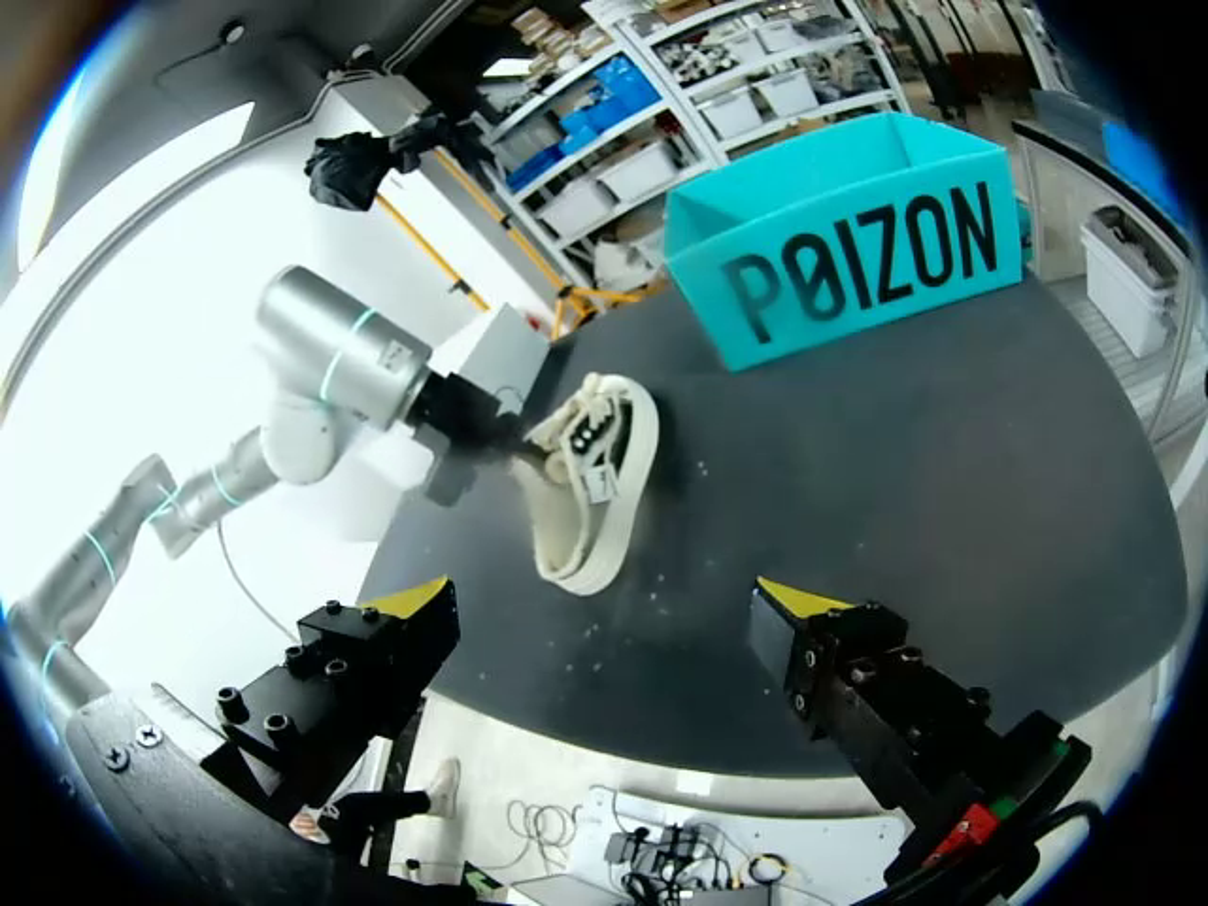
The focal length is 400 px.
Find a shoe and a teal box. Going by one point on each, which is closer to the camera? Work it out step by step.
Shoe: pixel (597, 442), depth ≈ 38.9 cm
Teal box: pixel (857, 225), depth ≈ 26.3 cm
Comparison: 26.3 < 38.9
Answer: teal box
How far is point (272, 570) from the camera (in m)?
1.099
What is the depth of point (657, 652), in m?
0.287
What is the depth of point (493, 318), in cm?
70.0
